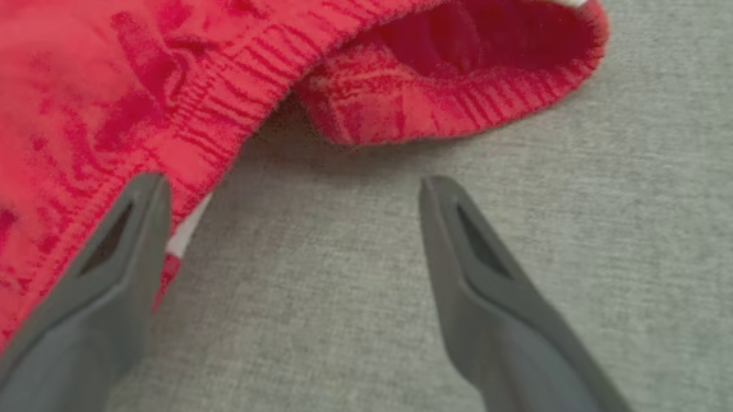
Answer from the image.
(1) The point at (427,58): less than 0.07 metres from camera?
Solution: Nope
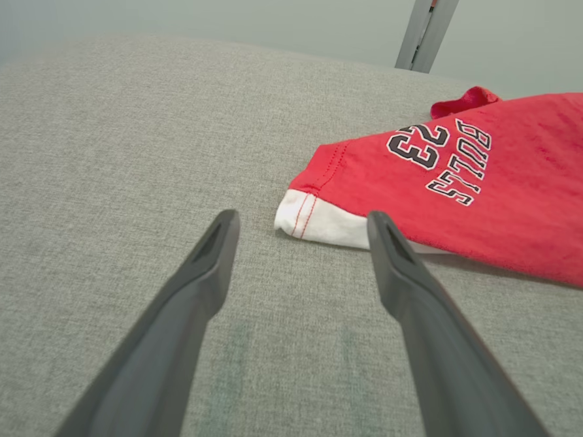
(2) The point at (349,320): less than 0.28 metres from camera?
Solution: Yep
